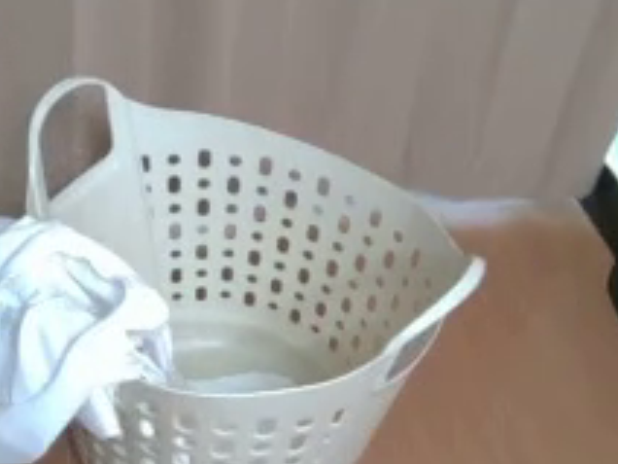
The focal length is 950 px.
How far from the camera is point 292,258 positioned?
1.121 meters

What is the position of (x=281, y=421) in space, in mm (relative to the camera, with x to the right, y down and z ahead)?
(-26, 162, 789)

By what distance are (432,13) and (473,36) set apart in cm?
7.5

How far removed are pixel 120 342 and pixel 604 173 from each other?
0.955 metres

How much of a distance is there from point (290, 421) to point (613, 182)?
844 mm

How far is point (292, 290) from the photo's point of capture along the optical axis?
3.758 ft

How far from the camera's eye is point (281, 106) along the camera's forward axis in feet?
4.190

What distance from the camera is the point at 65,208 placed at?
93.7 centimetres

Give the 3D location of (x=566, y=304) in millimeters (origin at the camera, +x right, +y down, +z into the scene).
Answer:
(358, 106, 1369)

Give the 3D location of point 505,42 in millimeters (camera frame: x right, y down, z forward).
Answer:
(253, -247, 1296)

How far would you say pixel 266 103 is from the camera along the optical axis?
1.265 m

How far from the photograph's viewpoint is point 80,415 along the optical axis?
29.45 inches

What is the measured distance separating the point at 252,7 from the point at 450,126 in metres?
0.370

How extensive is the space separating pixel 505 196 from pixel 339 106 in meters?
0.342

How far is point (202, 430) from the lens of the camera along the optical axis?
0.785 metres

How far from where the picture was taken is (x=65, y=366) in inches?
28.81

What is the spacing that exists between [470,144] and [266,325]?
44.0cm

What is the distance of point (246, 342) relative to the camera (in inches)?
46.63
